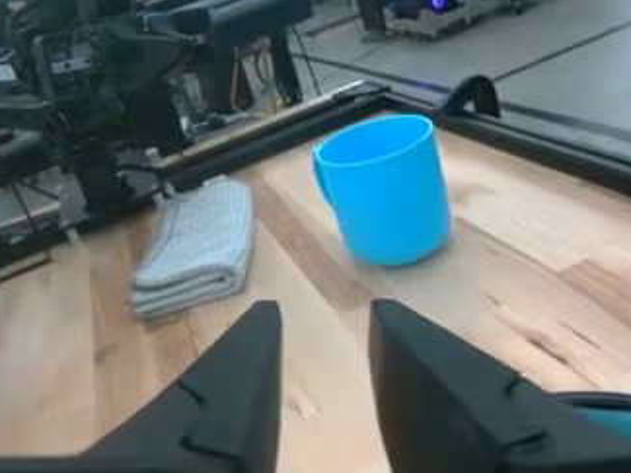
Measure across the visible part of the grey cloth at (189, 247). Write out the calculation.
Physical size ≈ 10.3 cm
Edge pixels: (141, 263), (253, 228)
Size in pixels = √((253 − 141)² + (263 − 228)²) = 117 px
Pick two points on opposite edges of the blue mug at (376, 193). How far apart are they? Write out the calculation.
Physical size ≈ 8.2 cm
Edge pixels: (329, 204), (443, 179)
Size in pixels = √((443 − 329)² + (204 − 179)²) = 117 px
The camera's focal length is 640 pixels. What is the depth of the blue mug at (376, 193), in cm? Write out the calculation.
Depth = focal length × physical size ÷ size in pixels = 640 × 8.2 ÷ 117 = 44.9 cm
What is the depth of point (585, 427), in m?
0.063
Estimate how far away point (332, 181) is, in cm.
45.0
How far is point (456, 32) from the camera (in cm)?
464.8
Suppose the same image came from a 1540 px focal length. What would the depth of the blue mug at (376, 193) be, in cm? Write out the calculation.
Depth = focal length × physical size ÷ size in pixels = 1540 × 8.2 ÷ 117 = 107.9 cm
